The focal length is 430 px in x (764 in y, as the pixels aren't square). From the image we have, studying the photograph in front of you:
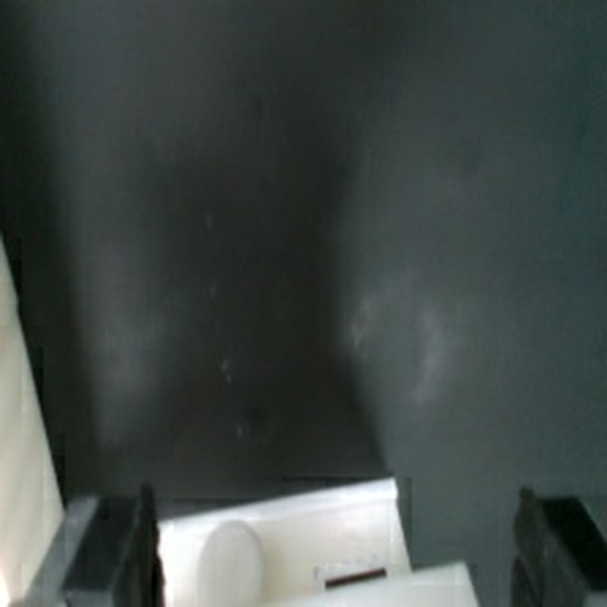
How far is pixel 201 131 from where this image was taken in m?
0.113

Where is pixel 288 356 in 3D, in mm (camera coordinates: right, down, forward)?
(-6, 10, 137)

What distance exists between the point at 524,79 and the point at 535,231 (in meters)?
0.029

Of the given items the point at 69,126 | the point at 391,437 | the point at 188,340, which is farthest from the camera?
the point at 391,437

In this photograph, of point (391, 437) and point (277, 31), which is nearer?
point (277, 31)

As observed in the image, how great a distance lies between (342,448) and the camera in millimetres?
151

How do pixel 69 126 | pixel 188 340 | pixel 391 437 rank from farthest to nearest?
1. pixel 391 437
2. pixel 188 340
3. pixel 69 126

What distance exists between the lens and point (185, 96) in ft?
0.362

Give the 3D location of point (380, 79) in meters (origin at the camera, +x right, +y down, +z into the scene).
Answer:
(0.020, -0.033, 0.116)

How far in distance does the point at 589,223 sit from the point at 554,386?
0.036m

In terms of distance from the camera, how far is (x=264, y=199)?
121 mm

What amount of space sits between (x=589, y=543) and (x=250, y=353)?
9.2 cm

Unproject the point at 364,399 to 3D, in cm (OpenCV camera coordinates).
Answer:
(1.9, 1.9, 14.6)

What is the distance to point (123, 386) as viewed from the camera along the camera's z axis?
0.434ft

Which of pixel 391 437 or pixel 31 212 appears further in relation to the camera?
pixel 391 437

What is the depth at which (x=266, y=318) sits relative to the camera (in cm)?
13.2

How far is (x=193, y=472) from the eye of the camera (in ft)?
0.477

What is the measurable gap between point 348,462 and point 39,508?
0.097 metres

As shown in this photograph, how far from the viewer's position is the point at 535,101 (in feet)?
0.404

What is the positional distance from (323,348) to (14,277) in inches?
3.50

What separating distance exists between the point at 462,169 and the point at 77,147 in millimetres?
106

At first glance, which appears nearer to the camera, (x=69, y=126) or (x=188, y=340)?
(x=69, y=126)

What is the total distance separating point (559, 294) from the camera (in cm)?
14.4
